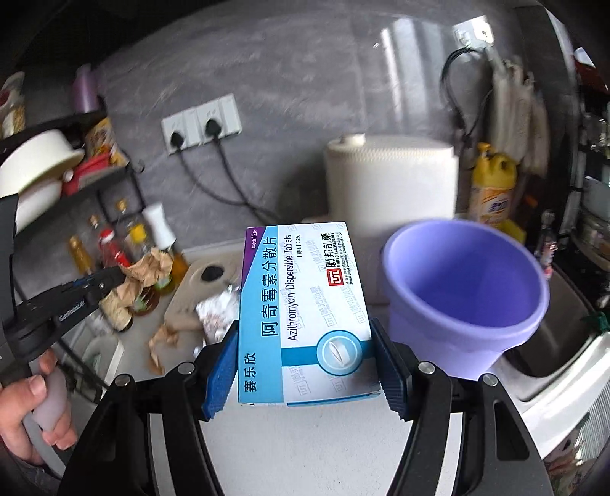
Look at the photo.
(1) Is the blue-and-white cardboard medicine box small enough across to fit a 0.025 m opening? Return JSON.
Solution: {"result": false}
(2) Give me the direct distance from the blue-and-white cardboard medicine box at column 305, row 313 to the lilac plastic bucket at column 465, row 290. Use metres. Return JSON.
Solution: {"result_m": 0.301}
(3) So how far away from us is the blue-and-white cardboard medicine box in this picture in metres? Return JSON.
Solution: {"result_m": 0.109}
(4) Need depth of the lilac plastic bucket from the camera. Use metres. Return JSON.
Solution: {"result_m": 0.289}
